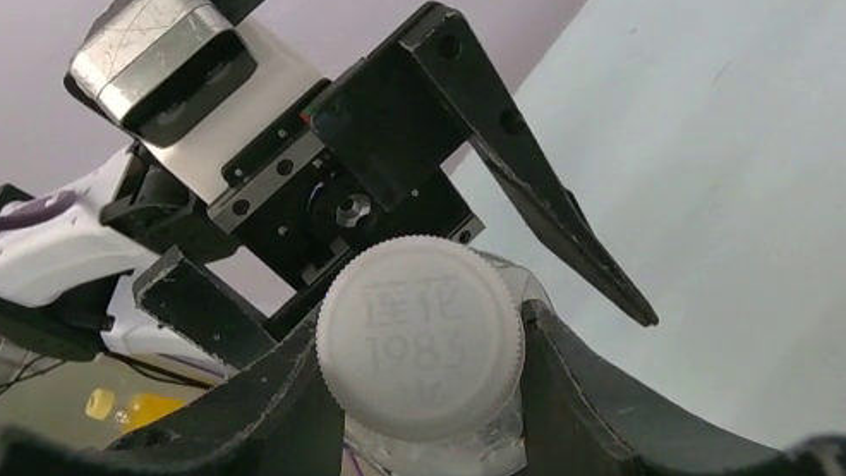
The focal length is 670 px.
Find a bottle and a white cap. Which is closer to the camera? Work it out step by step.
Bottle: pixel (143, 408), depth ≈ 74.4 cm
White cap: pixel (421, 335), depth ≈ 10.6 cm
Comparison: 10.6 < 74.4
Closer to the camera: white cap
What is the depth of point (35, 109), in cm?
66.0
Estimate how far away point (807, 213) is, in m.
0.498
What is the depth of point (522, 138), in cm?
22.9
